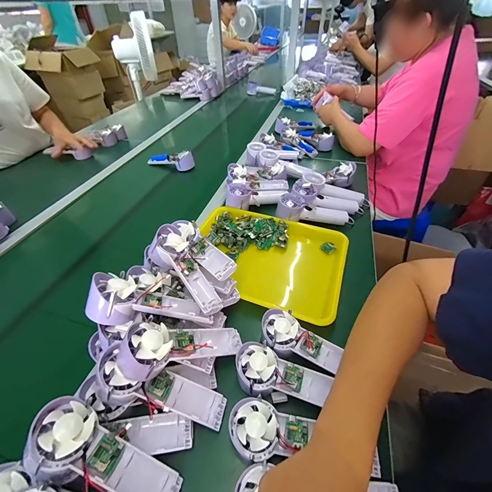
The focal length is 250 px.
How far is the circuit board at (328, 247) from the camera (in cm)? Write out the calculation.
Endpoints: (320, 248), (336, 248)
Physical size: about 3.7 cm
Size in the image = 336 - 320 = 16 px
Depth = focal length * physical size / size in the image = 250 * 3.7 / 16 = 57.8 cm
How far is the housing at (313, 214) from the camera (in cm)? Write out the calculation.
Endpoints: (276, 207), (353, 220)
Physical size: about 19.6 cm
Size in the image = sqrt((353 - 276)^2 + (220 - 207)^2) = 78 px
Depth = focal length * physical size / size in the image = 250 * 19.6 / 78 = 62.8 cm
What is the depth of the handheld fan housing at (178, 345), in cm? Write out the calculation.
Endpoints: (116, 365), (235, 329)
Physical size: about 17.5 cm
Size in the image = sqrt((235 - 116)^2 + (365 - 329)^2) = 124 px
Depth = focal length * physical size / size in the image = 250 * 17.5 / 124 = 35.3 cm
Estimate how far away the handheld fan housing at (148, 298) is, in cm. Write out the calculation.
Endpoints: (86, 315), (212, 315)
Physical size: about 18.8 cm
Size in the image = 212 - 86 = 126 px
Depth = focal length * physical size / size in the image = 250 * 18.8 / 126 = 37.3 cm
